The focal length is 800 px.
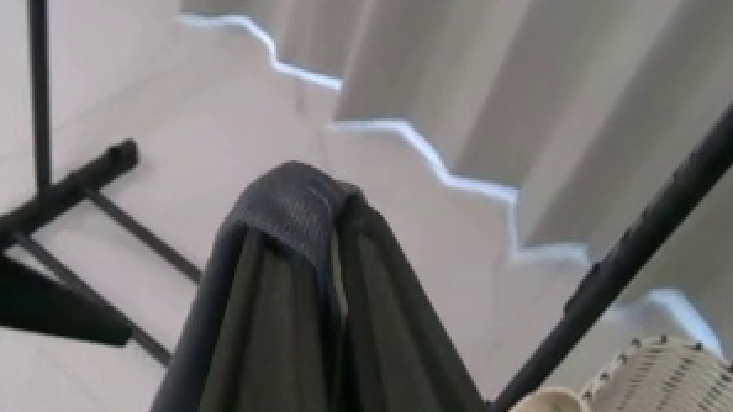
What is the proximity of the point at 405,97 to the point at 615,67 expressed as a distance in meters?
0.404

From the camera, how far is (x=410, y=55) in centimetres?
147.9

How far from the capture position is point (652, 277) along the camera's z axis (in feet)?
4.534

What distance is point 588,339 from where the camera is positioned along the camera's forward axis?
1.363 m

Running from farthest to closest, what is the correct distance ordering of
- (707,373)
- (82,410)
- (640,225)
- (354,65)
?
(354,65)
(82,410)
(707,373)
(640,225)

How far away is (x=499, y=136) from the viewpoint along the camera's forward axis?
1.453 m

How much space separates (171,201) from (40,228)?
0.222 metres

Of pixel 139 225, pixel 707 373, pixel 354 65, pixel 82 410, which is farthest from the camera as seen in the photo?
pixel 354 65

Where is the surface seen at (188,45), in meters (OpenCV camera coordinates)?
(-0.362, -0.325, 1.593)

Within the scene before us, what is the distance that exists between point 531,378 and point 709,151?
29.7cm

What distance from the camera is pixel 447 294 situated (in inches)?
52.83

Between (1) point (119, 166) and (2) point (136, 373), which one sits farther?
(1) point (119, 166)

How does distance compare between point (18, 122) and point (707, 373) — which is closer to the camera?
point (707, 373)

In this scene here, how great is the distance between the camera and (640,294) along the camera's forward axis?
4.628 feet

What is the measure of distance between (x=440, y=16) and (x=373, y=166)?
0.952 feet

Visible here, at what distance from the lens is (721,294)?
138.4 cm

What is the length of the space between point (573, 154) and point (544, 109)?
0.100m

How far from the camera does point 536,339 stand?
4.389 feet

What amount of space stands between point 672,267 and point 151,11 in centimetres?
110.2

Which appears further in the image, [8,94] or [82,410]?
[8,94]

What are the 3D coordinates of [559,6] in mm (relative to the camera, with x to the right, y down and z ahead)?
(285, -302, 1275)

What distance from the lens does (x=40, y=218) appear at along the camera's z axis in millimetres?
1178

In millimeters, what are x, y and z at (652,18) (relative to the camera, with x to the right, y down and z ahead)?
(396, -263, 1201)
